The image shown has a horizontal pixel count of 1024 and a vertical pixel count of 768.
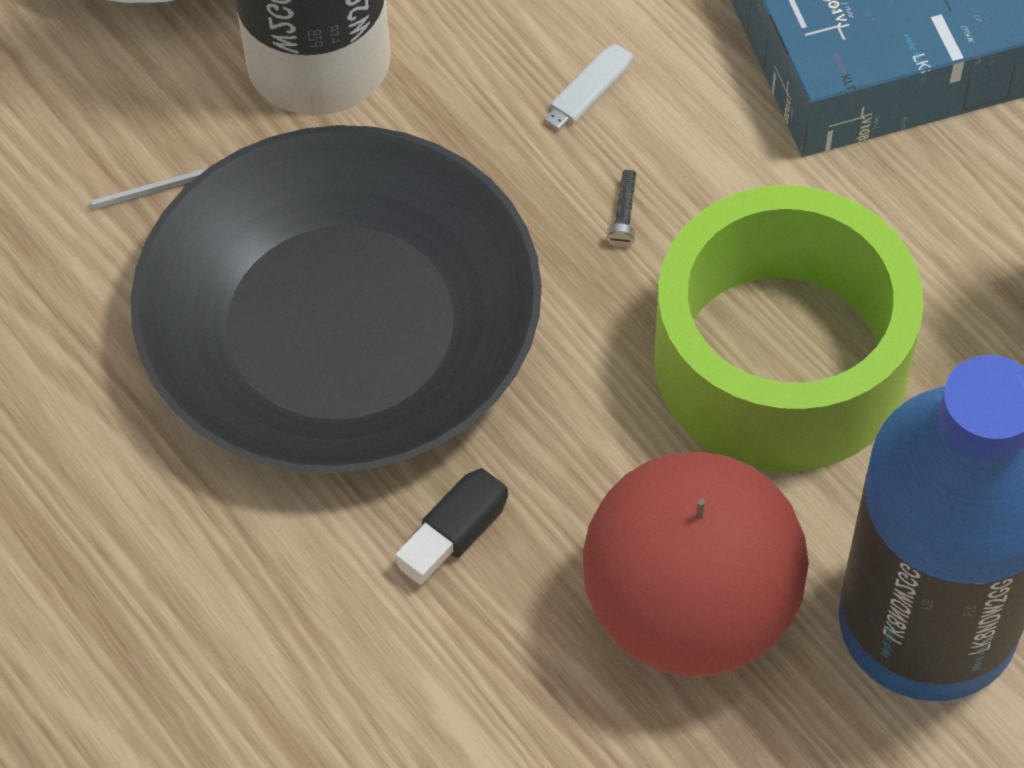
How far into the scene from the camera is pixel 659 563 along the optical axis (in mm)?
872

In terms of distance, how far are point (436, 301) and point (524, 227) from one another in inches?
1.78

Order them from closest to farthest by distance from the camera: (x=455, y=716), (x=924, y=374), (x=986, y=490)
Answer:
(x=986, y=490)
(x=455, y=716)
(x=924, y=374)

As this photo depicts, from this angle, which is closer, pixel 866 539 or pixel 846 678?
pixel 866 539

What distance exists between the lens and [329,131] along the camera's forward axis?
3.346 ft

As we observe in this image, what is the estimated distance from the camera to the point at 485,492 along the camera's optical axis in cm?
94.9

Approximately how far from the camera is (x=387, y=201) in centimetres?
102.1

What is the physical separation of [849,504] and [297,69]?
280mm

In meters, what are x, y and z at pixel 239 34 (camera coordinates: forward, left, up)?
(1.076, 0.114, 0.146)

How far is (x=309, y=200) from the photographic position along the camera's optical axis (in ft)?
3.35

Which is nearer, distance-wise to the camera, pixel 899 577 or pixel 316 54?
pixel 899 577

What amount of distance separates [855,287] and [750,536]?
6.11 inches

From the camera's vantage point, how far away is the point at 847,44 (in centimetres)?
102.0

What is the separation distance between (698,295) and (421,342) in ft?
0.35

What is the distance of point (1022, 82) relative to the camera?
1.04 m

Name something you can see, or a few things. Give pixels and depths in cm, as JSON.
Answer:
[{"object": "bolt", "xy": [623, 215], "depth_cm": 101.7}]

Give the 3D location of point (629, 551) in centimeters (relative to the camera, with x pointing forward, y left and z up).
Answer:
(87.8, -4.0, -5.7)

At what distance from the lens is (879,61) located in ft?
3.33
